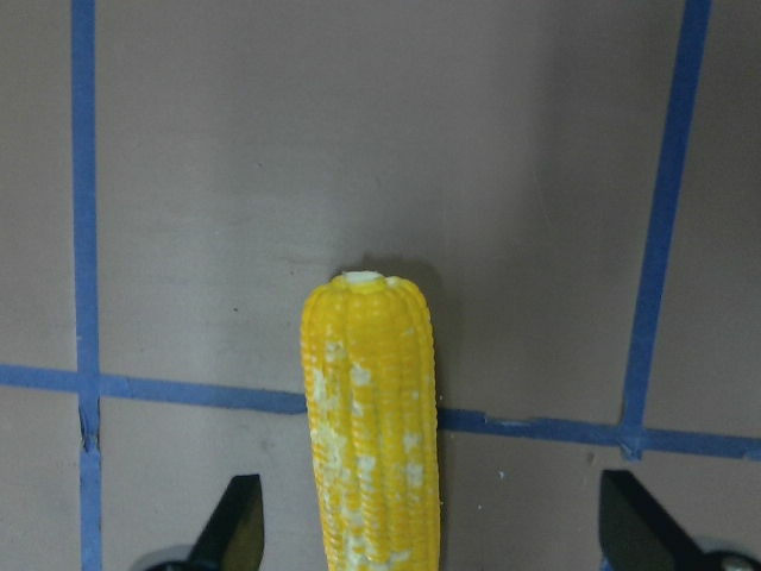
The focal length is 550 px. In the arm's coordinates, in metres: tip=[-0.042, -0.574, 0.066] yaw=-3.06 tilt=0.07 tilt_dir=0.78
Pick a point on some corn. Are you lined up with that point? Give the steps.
Corn: pixel (365, 326)
Spot straight below the gripper: (424, 434)
Gap right in the image ≈ -0.020 m
Gap up in the image ≈ 0.041 m
Image right, in the arm's axes = (cos(yaw), sin(yaw)) = (cos(-3.06), sin(-3.06)) = (-0.997, -0.082)
Image up, in the arm's axes = (-sin(yaw), cos(yaw)) = (0.082, -0.997)
Move = gap right × image right + gap up × image up = -0.020 × (-0.997, -0.082) + 0.041 × (0.082, -0.997) = (0.023, -0.039) m
Target = tip + move = (-0.042, -0.574) + (0.023, -0.039) = (-0.019, -0.613) m
Distance to move = √(0.023² + (-0.039)²) = 0.045 m
Lined up (within 0.02 m)? 0.045 ≥ 0.02, so no
